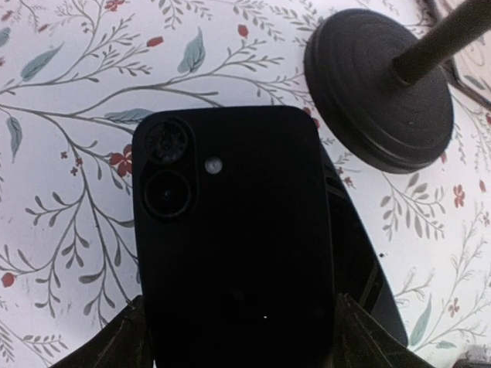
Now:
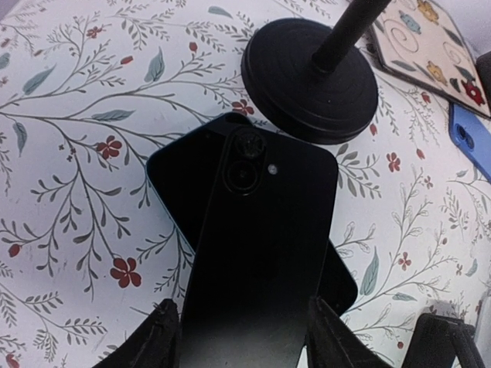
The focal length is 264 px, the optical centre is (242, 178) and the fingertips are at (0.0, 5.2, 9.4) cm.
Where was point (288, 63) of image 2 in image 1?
[365, 66]
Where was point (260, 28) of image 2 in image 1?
[328, 16]
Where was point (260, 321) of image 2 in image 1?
out of view
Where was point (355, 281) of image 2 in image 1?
[406, 332]
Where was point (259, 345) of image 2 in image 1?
out of view
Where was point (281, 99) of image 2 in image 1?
[356, 113]
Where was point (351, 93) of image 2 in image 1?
[432, 113]
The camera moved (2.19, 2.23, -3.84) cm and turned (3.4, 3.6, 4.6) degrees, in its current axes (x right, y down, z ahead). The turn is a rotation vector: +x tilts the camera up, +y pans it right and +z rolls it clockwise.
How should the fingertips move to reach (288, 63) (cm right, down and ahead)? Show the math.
Same point in image 1: (365, 66)
Lens distortion: too large to triangulate
Estimated depth ≈ 17.1 cm
Right of the camera ≈ 3.2 cm
Down from the camera ≈ -8.1 cm
From the fingertips = (right, down, depth) − fingertips = (3.2, -8.1, 17.1) − (0.0, 5.2, 9.4) = (3.2, -13.3, 7.7) cm
Between the fingers? no
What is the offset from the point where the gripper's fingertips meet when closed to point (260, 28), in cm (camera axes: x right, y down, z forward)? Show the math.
Same point in image 1: (328, 16)
Lens distortion: too large to triangulate
Estimated depth ≈ 17.8 cm
Right of the camera ≈ 1.4 cm
Down from the camera ≈ -11.4 cm
From the fingertips = (right, down, depth) − fingertips = (1.4, -11.4, 17.8) − (0.0, 5.2, 9.4) = (1.4, -16.6, 8.4) cm
Between the fingers? no
